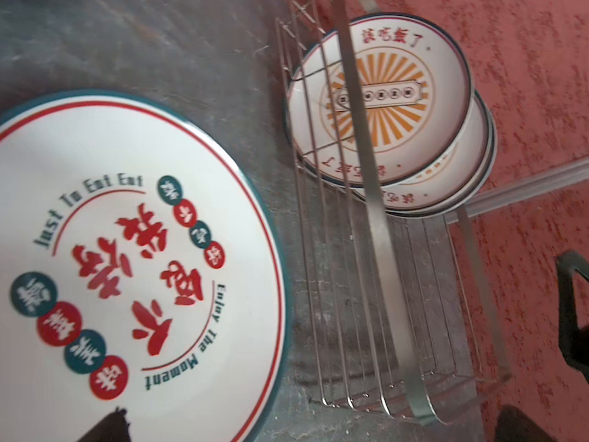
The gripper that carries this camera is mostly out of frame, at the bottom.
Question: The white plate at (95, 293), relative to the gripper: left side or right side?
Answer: left

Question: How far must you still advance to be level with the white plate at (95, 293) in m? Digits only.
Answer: 0.085

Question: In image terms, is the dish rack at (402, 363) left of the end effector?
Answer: Nope

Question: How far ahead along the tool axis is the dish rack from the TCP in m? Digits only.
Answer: 0.106

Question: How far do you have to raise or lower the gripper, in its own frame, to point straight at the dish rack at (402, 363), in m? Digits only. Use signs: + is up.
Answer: -0.091

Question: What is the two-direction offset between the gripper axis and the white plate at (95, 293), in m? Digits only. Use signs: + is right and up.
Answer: [-0.103, -0.022]

